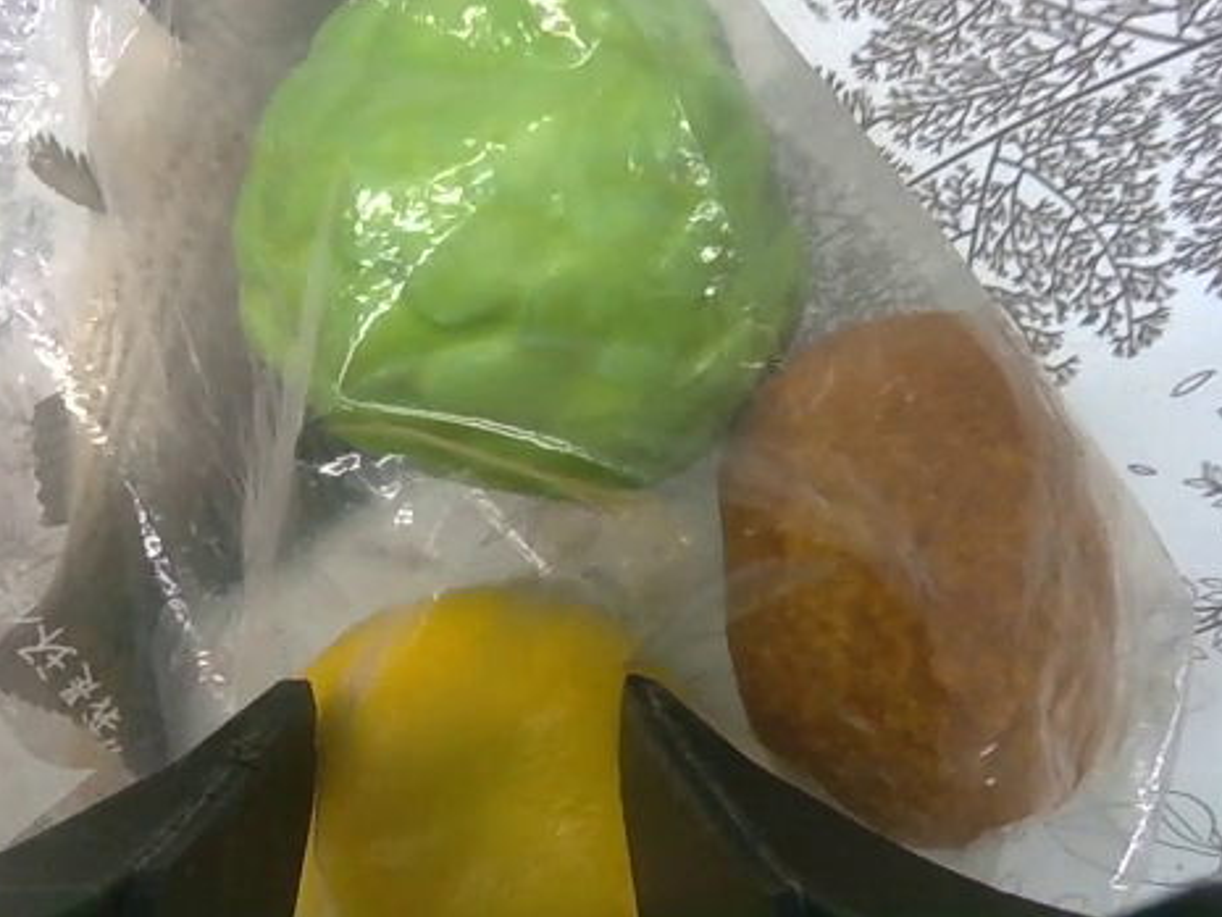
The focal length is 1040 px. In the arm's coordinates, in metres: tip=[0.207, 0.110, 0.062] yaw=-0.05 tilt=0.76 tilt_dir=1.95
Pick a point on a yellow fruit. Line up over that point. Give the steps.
Yellow fruit: pixel (466, 892)
Spot straight below the gripper: (467, 706)
Offset right in the image ~ 0.004 m
Offset up in the image ~ -0.022 m
Image right, in the arm's axes = (cos(yaw), sin(yaw)) = (cos(-0.05), sin(-0.05)) = (0.999, -0.050)
Image up, in the arm's axes = (-sin(yaw), cos(yaw)) = (0.050, 0.999)
Move = offset right * image right + offset up * image up = 0.004 * (0.999, -0.050) + (-0.022) * (0.050, 0.999) = (0.003, -0.022) m
Target = tip + move = (0.207, 0.110) + (0.003, -0.022) = (0.210, 0.088) m
Distance to move = sqrt(0.003**2 + (-0.022)**2) = 0.022 m
Already lined up (within 0.02 m)? 0.022 >= 0.02, so no
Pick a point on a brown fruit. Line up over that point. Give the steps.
Brown fruit: pixel (923, 603)
Spot straight below the gripper: (467, 706)
Offset right in the image ~ 0.059 m
Offset up in the image ~ 0.019 m
Image right, in the arm's axes = (cos(yaw), sin(yaw)) = (cos(-0.05), sin(-0.05)) = (0.999, -0.050)
Image up, in the arm's axes = (-sin(yaw), cos(yaw)) = (0.050, 0.999)
Move = offset right * image right + offset up * image up = 0.059 * (0.999, -0.050) + 0.019 * (0.050, 0.999) = (0.060, 0.016) m
Target = tip + move = (0.207, 0.110) + (0.060, 0.016) = (0.267, 0.126) m
Distance to move = sqrt(0.060**2 + 0.016**2) = 0.062 m
Already lined up (within 0.02 m)? 0.062 >= 0.02, so no
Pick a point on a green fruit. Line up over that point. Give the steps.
Green fruit: pixel (519, 245)
Spot straight below the gripper: (467, 706)
Offset right in the image ~ 0.007 m
Offset up in the image ~ 0.064 m
Image right, in the arm's axes = (cos(yaw), sin(yaw)) = (cos(-0.05), sin(-0.05)) = (0.999, -0.050)
Image up, in the arm's axes = (-sin(yaw), cos(yaw)) = (0.050, 0.999)
Move = offset right * image right + offset up * image up = 0.007 * (0.999, -0.050) + 0.064 * (0.050, 0.999) = (0.010, 0.064) m
Target = tip + move = (0.207, 0.110) + (0.010, 0.064) = (0.217, 0.174) m
Distance to move = sqrt(0.010**2 + 0.064**2) = 0.065 m
Already lined up (within 0.02 m)? 0.065 >= 0.02, so no
